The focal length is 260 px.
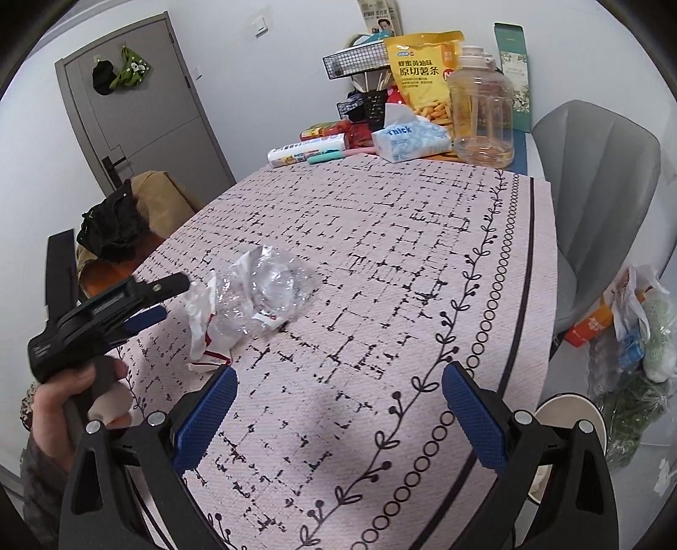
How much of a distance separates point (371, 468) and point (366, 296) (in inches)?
5.80

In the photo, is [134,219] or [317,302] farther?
[134,219]

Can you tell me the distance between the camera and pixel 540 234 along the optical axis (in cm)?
23.5

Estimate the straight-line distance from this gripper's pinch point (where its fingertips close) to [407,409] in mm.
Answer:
71

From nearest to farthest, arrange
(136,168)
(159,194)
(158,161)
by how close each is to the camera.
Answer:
(159,194)
(136,168)
(158,161)

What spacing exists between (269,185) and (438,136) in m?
0.364

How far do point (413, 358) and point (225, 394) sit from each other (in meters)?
0.137

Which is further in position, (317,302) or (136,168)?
(136,168)

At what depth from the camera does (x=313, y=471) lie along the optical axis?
143 mm

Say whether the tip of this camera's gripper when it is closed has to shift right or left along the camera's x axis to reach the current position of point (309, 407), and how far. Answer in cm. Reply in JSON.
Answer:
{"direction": "left", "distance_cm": 2.3}

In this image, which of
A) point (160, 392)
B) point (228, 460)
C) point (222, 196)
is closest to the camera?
point (228, 460)

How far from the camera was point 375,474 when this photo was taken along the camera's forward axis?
0.134 meters

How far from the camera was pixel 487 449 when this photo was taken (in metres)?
0.063

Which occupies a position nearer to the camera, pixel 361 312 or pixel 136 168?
pixel 361 312

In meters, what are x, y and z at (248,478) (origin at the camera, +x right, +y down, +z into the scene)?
(-0.066, 0.137, 0.144)

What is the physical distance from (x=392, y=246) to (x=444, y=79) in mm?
488

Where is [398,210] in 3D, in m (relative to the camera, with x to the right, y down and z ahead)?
(0.078, -0.103, 0.322)

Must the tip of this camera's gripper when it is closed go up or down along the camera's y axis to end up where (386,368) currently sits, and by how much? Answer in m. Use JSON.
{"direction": "down", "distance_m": 0.021}

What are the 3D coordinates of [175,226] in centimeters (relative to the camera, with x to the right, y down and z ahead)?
(-47.0, -18.3, 62.6)

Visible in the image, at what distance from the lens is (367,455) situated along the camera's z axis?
0.473 feet

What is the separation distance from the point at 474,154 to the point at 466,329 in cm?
35.7

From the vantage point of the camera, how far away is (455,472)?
0.120m

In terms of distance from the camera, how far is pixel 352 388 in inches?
7.10

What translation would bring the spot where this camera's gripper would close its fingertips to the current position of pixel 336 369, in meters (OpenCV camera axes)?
(-0.003, 0.024, 0.065)

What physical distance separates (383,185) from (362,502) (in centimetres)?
40.0

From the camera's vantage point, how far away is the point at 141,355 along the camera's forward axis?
0.258 meters

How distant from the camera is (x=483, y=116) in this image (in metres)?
0.313
